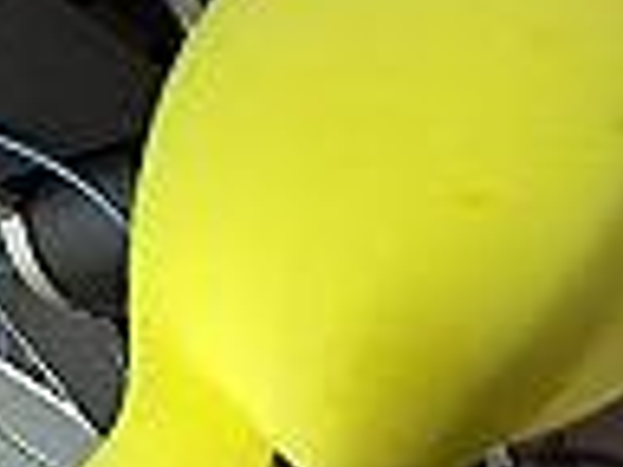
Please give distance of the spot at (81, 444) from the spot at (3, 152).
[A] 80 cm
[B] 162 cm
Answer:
[A]
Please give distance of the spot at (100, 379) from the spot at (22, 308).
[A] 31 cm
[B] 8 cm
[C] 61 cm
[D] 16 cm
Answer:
[B]
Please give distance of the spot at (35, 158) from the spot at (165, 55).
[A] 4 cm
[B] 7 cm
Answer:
[B]
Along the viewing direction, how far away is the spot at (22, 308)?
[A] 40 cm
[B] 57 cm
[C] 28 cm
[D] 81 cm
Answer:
[A]
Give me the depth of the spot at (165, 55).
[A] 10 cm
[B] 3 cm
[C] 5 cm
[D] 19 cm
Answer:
[D]
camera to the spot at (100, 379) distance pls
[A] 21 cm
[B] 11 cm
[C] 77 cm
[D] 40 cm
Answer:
[D]
